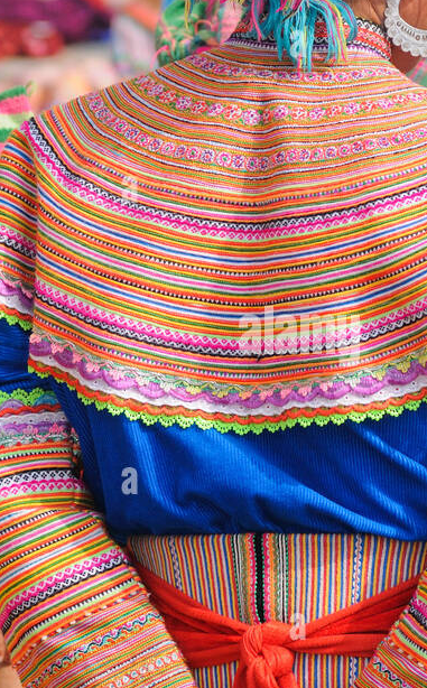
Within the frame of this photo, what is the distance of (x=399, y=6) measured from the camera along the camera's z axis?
1.37 metres

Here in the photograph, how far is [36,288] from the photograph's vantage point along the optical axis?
4.50 feet

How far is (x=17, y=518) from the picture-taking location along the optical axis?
1361 mm

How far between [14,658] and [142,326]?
34 cm

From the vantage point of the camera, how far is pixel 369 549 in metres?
1.31

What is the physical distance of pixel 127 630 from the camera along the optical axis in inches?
52.2

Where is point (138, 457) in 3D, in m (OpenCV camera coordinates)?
(-0.07, 0.10, 1.31)

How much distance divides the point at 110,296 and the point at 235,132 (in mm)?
186

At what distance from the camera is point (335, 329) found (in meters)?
1.26

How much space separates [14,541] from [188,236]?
12.7 inches

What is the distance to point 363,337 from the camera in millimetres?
1266

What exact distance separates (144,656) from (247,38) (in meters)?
0.58

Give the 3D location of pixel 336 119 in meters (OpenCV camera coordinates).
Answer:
(0.11, -0.20, 1.31)

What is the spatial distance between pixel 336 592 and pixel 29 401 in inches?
13.4

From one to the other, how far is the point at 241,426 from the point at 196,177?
0.23 meters

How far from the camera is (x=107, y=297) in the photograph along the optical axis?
1.32 m

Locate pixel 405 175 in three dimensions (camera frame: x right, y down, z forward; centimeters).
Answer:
(16, -15, 126)

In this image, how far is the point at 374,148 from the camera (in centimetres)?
128
